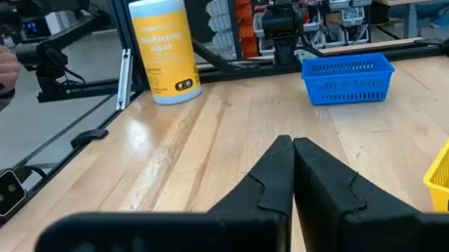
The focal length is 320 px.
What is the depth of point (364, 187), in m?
0.070
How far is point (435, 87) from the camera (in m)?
0.559
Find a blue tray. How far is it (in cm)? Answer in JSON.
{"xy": [346, 78], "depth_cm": 51.5}
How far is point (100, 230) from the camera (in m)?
0.037
